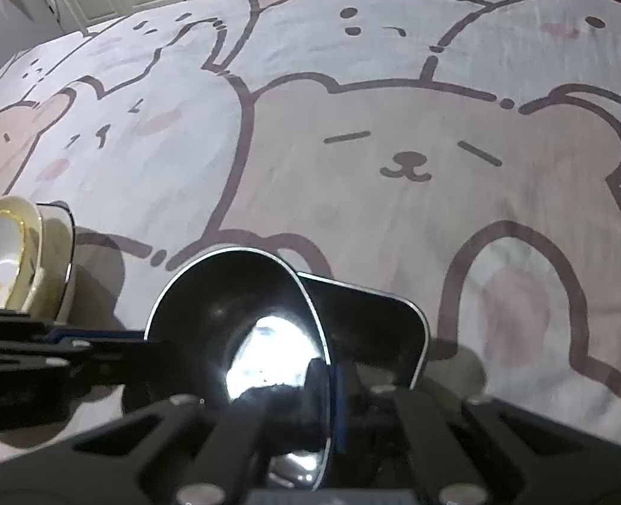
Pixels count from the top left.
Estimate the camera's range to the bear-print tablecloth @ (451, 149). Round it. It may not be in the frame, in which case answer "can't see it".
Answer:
12 inches
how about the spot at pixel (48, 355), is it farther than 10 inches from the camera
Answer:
no
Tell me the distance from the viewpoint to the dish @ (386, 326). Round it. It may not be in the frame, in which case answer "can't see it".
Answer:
7 inches
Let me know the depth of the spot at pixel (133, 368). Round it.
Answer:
7 inches
